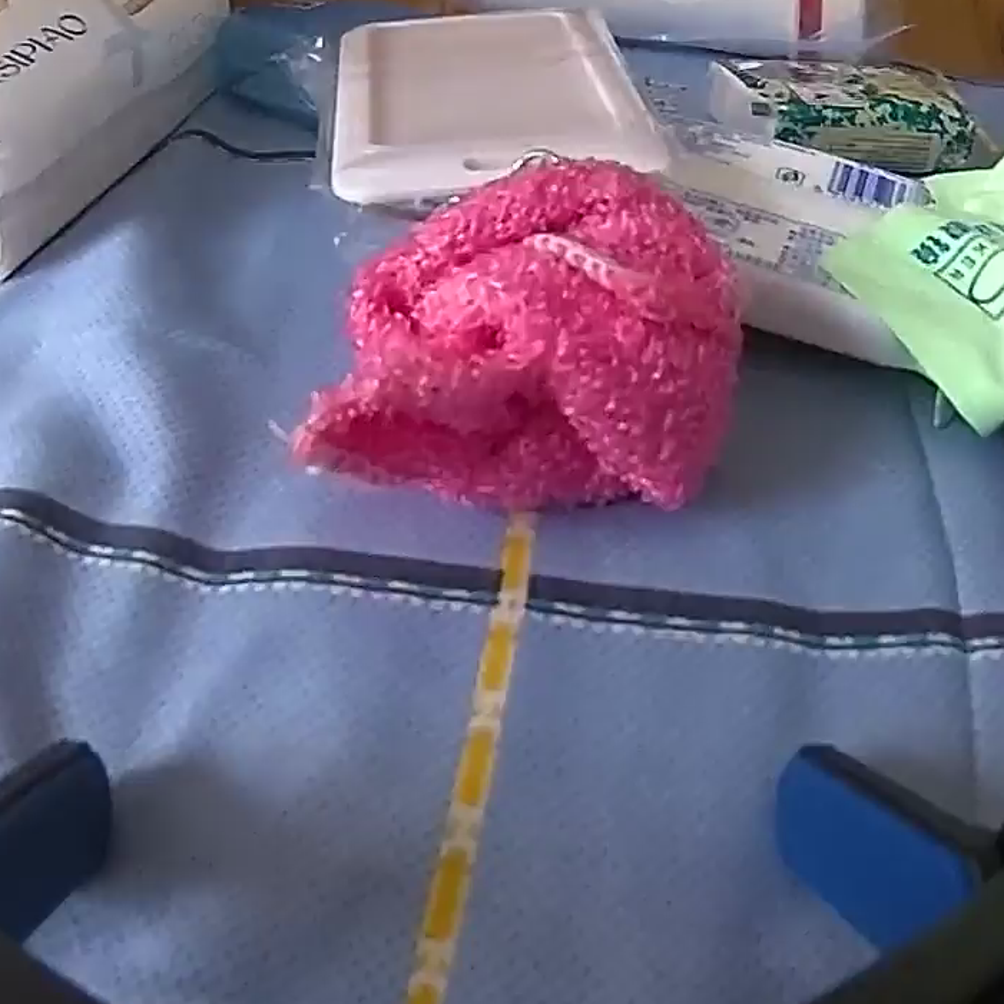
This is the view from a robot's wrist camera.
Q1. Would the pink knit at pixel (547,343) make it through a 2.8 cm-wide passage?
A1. No.

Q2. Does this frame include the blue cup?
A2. No.

